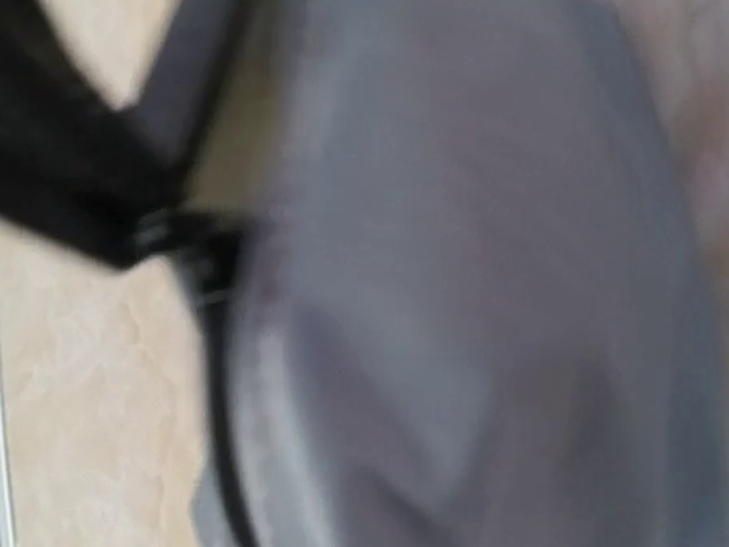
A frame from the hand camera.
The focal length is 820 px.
Q: Distance between the surface at (29,509) and the surface at (305,239) please
Round it.
A: They're about 27 centimeters apart.
Q: How far does the surface at (673,492) lie from the point of view of this shot? Round it.
A: That's 18 centimeters.
Q: Answer this for the image: the surface at (297,289) closer to the camera than the surface at (634,37)?
A: yes
Q: How far into the scene is the surface at (305,239), counting from the camera? Round it.
A: Looks like 9 centimeters.
Q: What's the straight distance from the surface at (673,492) over to the surface at (231,412)? Round it.
A: My estimate is 12 centimeters.
Q: Which one is less deep in the scene, the surface at (29,509) or the surface at (231,412)?
A: The closer one is the surface at (231,412).
Q: What's the spatial distance between the surface at (121,4) and the surface at (634,37)? Round it.
A: About 22 centimeters, straight-line.
